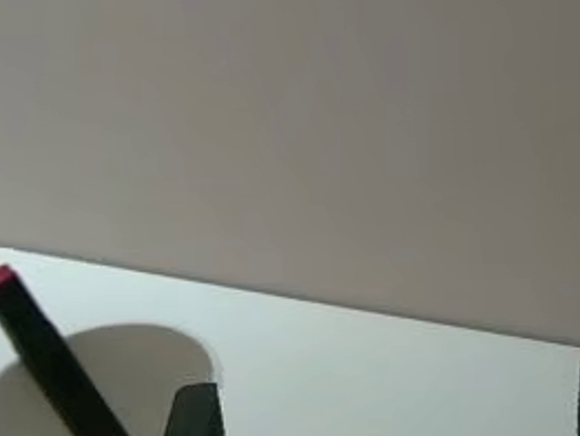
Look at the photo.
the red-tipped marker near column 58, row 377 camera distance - 13 in
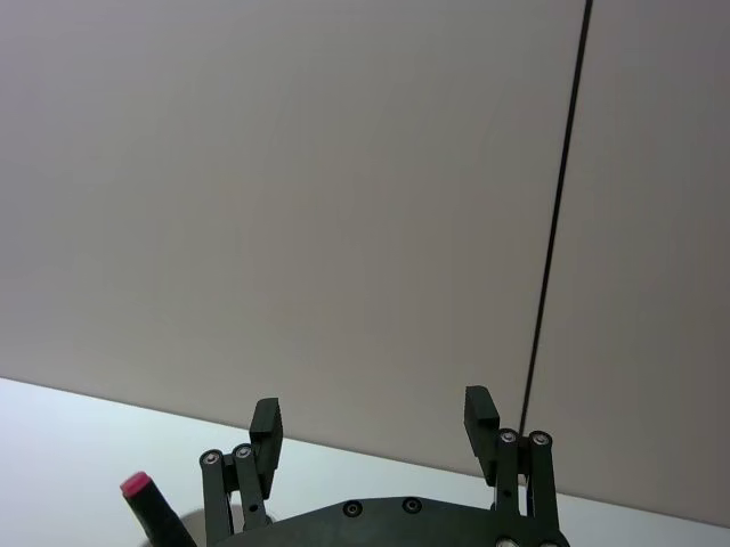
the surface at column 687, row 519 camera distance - 15 in
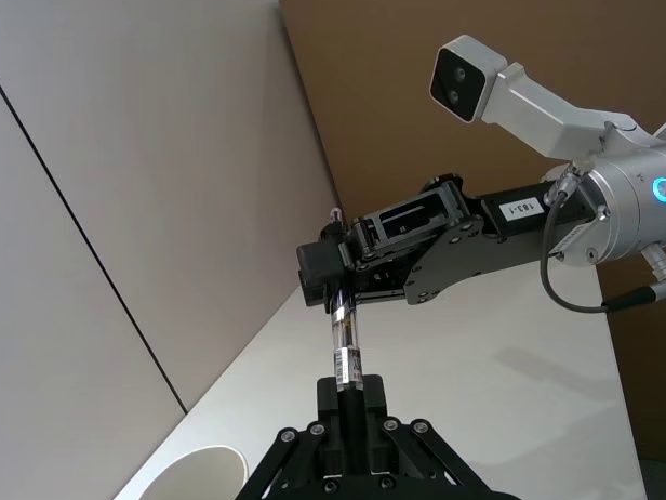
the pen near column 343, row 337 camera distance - 7 in
